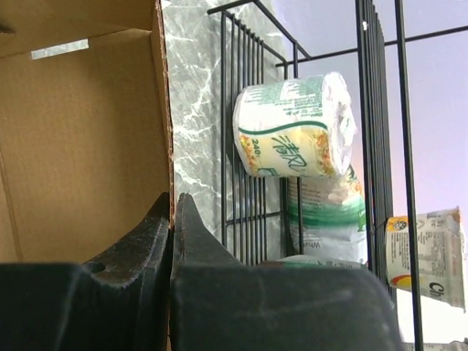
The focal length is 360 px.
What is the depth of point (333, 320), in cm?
3.1
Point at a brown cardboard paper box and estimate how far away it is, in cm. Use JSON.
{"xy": [26, 159], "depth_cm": 17.0}
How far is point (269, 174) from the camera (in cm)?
36.8
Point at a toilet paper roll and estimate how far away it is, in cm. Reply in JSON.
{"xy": [295, 129], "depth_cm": 32.5}
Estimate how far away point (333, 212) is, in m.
0.46
